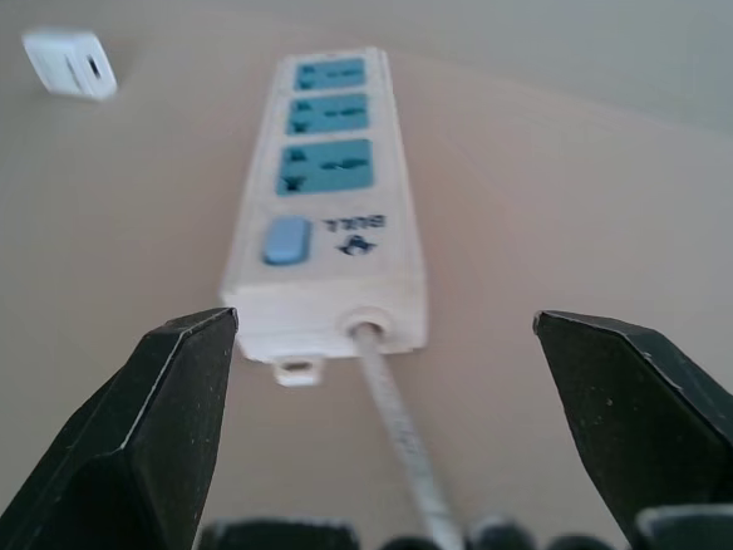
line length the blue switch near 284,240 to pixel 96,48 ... 277mm
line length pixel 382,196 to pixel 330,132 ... 54mm
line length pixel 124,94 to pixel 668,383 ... 390mm
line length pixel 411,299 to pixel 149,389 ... 107mm
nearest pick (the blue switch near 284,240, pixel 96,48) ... the blue switch near 284,240
